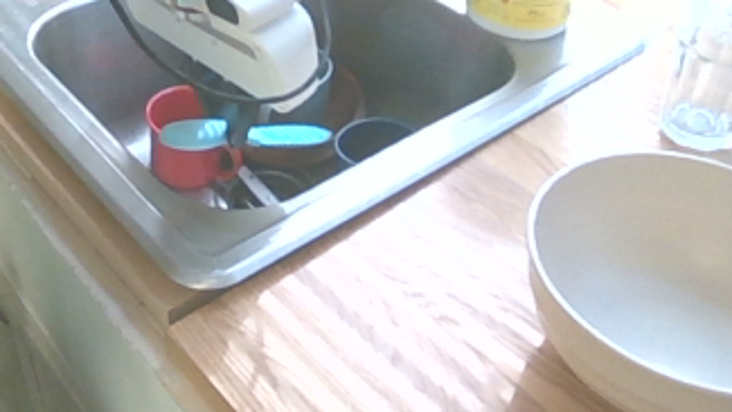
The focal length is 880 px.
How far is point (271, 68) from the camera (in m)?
0.63
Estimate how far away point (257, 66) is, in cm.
65.4
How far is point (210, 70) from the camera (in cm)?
74.2
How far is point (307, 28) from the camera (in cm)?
64.0
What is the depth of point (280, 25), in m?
0.63
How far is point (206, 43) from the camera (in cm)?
69.7
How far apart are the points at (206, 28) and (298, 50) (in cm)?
8.9
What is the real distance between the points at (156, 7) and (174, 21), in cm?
2.4
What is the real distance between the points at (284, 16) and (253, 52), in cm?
3.9
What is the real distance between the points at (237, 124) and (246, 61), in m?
0.10
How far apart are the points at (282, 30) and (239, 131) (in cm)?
15.8
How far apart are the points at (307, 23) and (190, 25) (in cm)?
10.9
